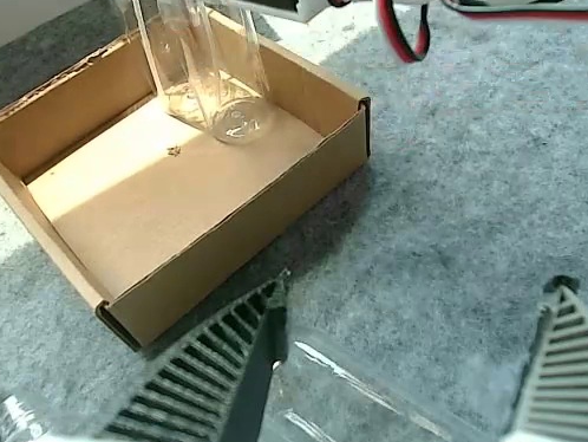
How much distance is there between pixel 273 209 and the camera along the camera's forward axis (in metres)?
0.242

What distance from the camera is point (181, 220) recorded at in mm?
278

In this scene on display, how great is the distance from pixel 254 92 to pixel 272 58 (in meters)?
0.040

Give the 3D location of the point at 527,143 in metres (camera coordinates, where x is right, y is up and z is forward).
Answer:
(0.118, 0.039, 0.269)

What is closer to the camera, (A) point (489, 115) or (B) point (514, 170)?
(B) point (514, 170)

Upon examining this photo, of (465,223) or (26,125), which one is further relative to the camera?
(26,125)

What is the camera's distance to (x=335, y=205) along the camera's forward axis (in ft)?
0.878

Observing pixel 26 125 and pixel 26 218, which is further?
pixel 26 125

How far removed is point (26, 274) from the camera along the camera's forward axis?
277 mm

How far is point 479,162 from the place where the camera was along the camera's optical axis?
10.53 inches

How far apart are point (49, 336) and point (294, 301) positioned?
0.117 metres

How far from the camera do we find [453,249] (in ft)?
0.792

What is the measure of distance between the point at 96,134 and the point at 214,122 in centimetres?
7.5

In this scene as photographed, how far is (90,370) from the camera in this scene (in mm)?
238

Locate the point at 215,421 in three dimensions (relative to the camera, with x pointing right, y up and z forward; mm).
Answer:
(-13, -34, 91)

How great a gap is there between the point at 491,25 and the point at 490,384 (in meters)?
0.225

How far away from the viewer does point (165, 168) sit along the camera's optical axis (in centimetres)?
30.2

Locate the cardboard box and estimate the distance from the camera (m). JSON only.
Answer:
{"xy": [226, 247], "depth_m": 0.234}
